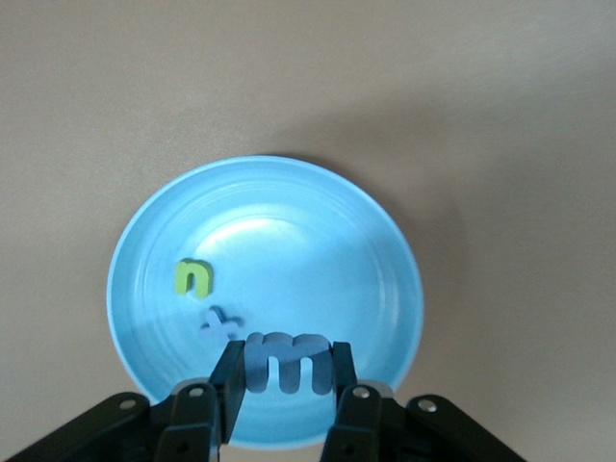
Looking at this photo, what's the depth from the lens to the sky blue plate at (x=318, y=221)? 24.4 centimeters
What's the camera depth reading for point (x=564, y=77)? 22.7 centimeters
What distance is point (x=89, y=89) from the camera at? 23.1 centimeters
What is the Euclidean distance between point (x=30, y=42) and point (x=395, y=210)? 24.8 centimeters
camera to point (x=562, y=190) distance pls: 24.3 centimeters
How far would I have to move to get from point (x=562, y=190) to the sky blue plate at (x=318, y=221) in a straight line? 16.2 centimeters
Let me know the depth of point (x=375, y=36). 22.3 centimeters
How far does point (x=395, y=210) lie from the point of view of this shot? 24.7 centimeters
